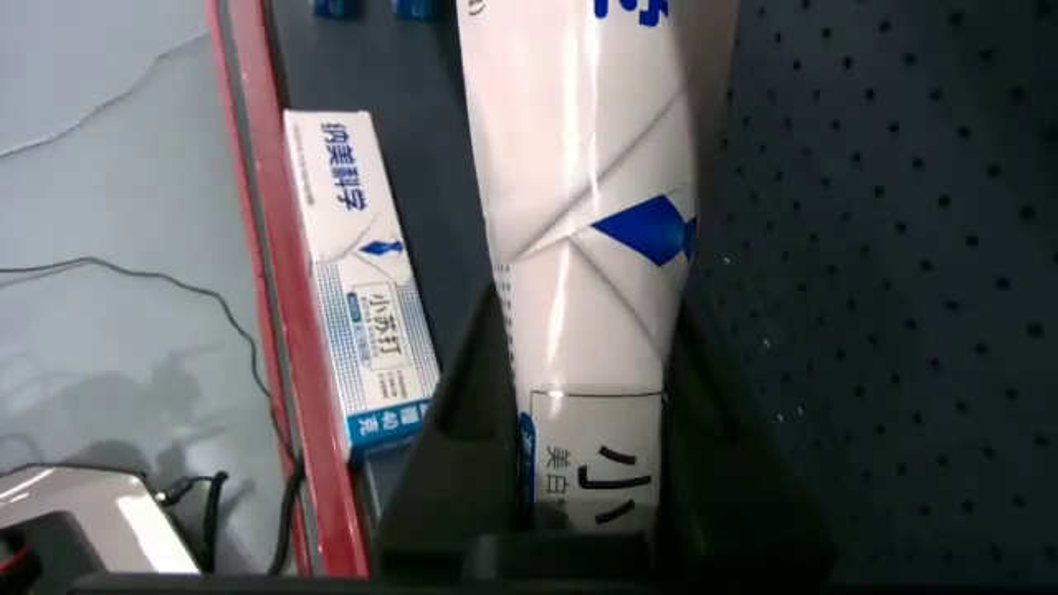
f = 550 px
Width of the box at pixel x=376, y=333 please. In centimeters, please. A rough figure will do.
6 centimeters.
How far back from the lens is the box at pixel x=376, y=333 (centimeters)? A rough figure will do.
31 centimeters.
